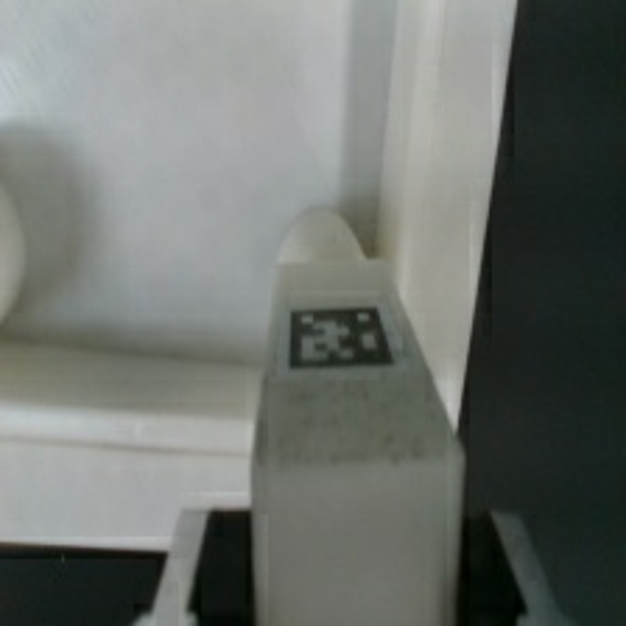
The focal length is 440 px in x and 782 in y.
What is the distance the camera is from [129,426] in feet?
0.446

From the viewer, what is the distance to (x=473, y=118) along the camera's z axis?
0.129 meters

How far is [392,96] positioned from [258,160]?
0.046 metres

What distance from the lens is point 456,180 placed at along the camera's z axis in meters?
0.132

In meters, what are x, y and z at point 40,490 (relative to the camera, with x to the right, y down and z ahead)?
(-0.086, 0.032, 0.137)

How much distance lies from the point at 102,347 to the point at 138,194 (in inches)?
1.34

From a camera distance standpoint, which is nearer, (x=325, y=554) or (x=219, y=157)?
(x=325, y=554)

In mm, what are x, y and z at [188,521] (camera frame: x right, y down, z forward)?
(-23, 22, 80)

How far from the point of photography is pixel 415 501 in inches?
2.55

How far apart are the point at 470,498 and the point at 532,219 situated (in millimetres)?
69

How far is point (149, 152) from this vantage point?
0.145 m

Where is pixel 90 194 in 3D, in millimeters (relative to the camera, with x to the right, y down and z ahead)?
(-74, -21, 146)

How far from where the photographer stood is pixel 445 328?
141 millimetres

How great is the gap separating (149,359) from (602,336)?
0.579 feet

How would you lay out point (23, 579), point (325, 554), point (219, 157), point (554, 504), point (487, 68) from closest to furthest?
point (325, 554)
point (487, 68)
point (219, 157)
point (23, 579)
point (554, 504)

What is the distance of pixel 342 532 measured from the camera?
2.54 inches

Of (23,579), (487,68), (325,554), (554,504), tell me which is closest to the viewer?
(325,554)

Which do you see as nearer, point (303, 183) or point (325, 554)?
point (325, 554)

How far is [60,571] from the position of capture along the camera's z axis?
17.0cm

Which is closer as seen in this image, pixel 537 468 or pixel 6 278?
pixel 6 278

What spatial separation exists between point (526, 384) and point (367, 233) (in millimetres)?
78

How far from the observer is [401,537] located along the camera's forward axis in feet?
0.213
